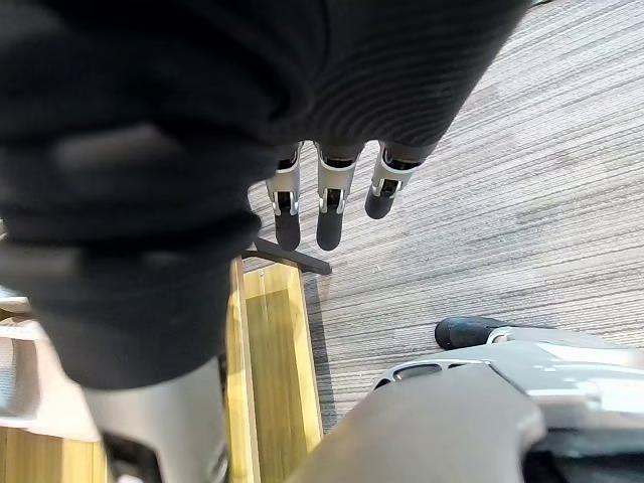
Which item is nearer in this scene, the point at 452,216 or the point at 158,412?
the point at 158,412

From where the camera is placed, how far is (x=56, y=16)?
30 mm

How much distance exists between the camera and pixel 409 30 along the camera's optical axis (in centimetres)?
4.6

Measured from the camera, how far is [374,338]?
570 mm

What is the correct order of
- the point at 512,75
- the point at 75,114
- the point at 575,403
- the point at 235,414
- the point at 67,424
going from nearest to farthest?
1. the point at 75,114
2. the point at 575,403
3. the point at 67,424
4. the point at 235,414
5. the point at 512,75

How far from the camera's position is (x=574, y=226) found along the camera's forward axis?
17.44 inches

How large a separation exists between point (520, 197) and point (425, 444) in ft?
1.705

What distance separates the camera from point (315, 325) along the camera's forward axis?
63.8 centimetres

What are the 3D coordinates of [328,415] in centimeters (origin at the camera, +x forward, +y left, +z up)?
(59.2, -3.1, -31.7)

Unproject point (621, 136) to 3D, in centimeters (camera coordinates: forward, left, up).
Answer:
(43.0, -44.8, 16.8)

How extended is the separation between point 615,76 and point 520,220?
253 mm

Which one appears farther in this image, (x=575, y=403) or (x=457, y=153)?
(x=457, y=153)

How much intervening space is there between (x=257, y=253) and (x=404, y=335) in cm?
30.1

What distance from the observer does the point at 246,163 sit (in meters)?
0.049

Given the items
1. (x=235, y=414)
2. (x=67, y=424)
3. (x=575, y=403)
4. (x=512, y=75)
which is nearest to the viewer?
(x=575, y=403)

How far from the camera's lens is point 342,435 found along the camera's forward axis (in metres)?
0.118

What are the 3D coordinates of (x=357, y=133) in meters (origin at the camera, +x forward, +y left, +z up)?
(0.075, -0.011, 0.029)

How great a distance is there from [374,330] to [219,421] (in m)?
0.540

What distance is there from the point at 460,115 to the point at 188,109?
63.1 cm

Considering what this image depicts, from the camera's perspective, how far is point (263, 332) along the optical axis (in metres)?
0.585

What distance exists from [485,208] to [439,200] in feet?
0.248

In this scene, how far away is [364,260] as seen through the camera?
603 millimetres

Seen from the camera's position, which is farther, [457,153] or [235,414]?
[457,153]
